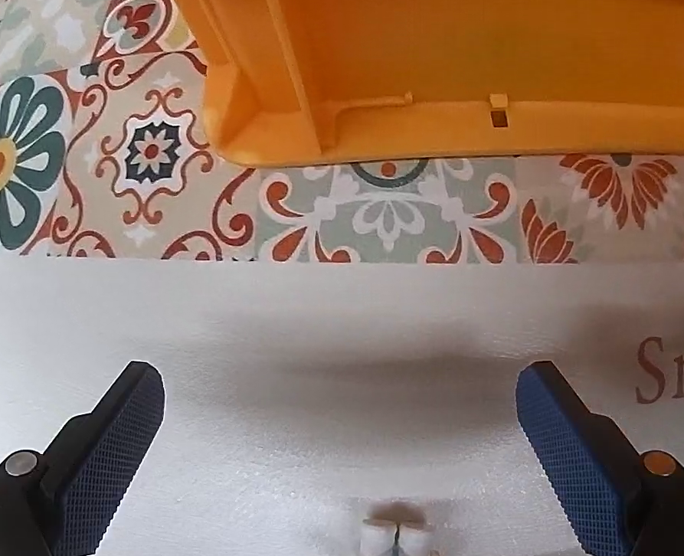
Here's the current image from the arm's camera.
Prompt: How long would a straight line from the spot at [367, 45] to the spot at [41, 376] be in inches? Format: JSON
Response: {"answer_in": 6.7}

Prompt: How long would a straight line from the spot at [21, 28] to the spot at [462, 130] be in inches? Format: JSON
Response: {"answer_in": 9.7}

Prompt: How long would a straight line from the spot at [405, 157] to the spot at [147, 330] be in inches? Format: JSON
Response: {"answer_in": 4.2}

Prompt: Estimate the camera's range to the spot at [21, 28]. (in inches) Format: JSON
Response: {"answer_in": 7.7}

Prompt: For this image, determine the depth of the spot at [367, 45]. (in inches) Format: JSON
Response: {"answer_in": 4.5}

Prompt: Range to the spot at [147, 330] in inches? Format: JSON
Response: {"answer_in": 6.2}

Prompt: Guess how far the spot at [564, 243] is from the lens. (in inches) Format: JSON
Response: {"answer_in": 6.0}

Prompt: How far back from the lens is the spot at [462, 130] in inches? Format: JSON
Response: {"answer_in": 5.7}

